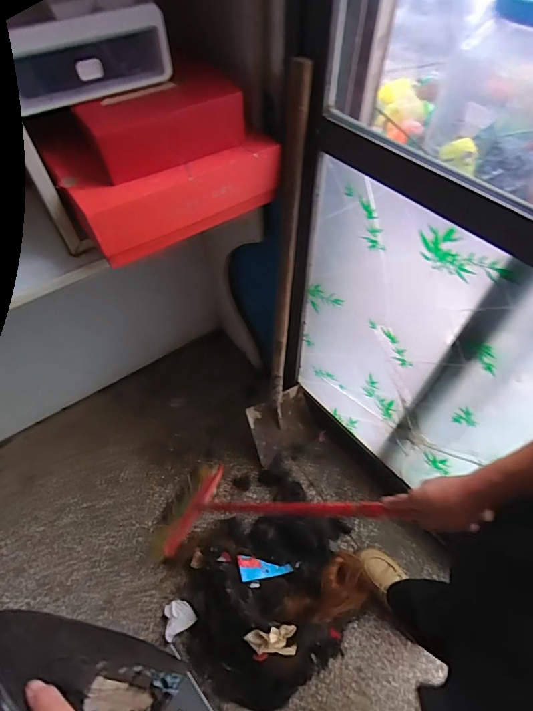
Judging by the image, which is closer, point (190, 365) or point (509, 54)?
point (509, 54)

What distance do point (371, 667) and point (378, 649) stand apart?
0.135 feet

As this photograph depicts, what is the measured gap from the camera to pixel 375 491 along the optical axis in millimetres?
1143

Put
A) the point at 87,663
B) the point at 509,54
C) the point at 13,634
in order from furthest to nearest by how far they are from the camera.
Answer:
1. the point at 509,54
2. the point at 87,663
3. the point at 13,634

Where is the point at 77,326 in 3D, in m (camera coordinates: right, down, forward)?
(-0.580, -0.089, 1.168)

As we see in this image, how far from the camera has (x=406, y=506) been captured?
1.608 feet

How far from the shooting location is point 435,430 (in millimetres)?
821

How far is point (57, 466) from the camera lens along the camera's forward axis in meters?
1.216

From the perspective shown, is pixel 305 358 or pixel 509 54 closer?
pixel 509 54

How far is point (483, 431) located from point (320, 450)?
0.569 meters

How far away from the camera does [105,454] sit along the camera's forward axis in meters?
1.227

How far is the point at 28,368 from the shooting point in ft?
3.935

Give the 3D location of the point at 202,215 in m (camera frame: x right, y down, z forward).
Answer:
(-0.100, -0.220, 0.599)

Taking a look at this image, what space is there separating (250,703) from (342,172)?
1125mm

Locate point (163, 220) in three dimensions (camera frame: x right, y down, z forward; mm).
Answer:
(-154, -200, 566)

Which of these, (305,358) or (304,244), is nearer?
(304,244)

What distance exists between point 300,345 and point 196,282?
0.371 meters

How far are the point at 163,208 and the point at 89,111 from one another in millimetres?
175

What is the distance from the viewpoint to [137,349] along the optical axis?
1.323 m

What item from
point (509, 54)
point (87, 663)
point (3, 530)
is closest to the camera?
point (87, 663)

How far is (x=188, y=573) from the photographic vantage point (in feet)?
3.335

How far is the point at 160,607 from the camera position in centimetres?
97.5

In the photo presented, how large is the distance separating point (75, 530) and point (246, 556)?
51.6 cm
